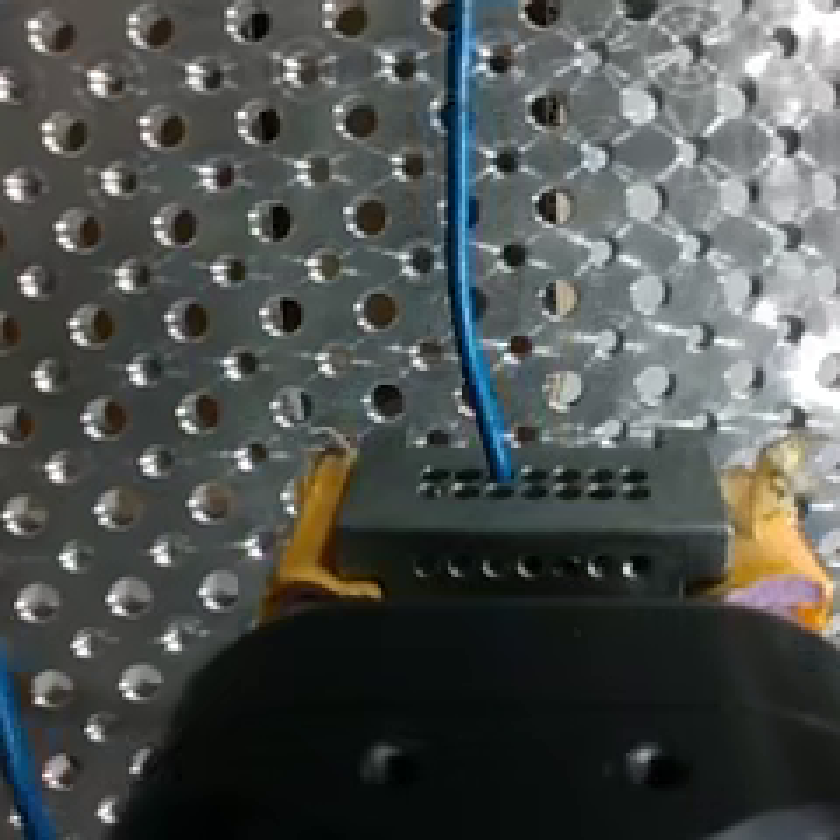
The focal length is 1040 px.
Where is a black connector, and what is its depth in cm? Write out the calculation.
Pixel: (491, 547)
Edges: (337, 516), (726, 516)
Size in pixels = 726 − 337 = 389 px
Physical size ≈ 4.2 cm
Distance = focal length × physical size ÷ size in pixels = 1040 × 4.2 ÷ 389 = 11.2 cm
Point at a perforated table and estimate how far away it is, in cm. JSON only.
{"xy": [54, 264], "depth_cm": 22.2}
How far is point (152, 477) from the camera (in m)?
0.230
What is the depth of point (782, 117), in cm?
22.5
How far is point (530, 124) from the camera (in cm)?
22.3
